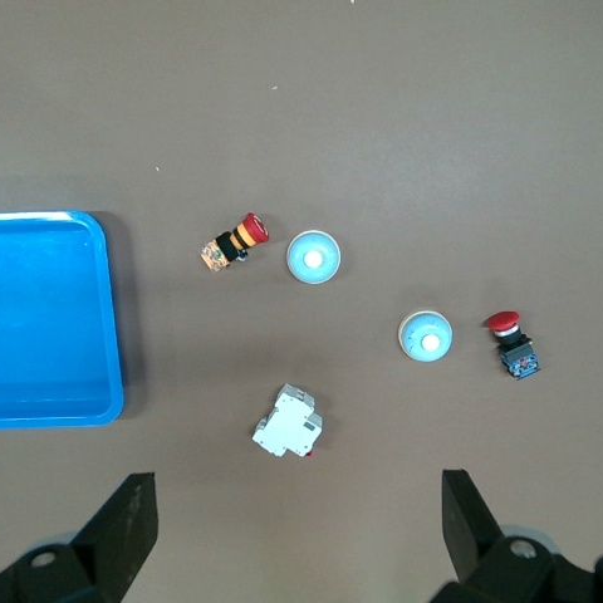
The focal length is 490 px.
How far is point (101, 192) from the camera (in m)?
0.579
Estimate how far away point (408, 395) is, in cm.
61.9
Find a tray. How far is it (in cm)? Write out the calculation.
Location: (21, 351)
Edge pixels: (17, 212), (25, 426)
Size in the image = sqrt((25 - 17)**2 + (426 - 212)**2) = 214 px
Actual size ~ 26.1 cm
Depth = focal length * actual size / size in the image = 490 * 26.1 / 214 = 59.8 cm
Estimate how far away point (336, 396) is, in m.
0.620
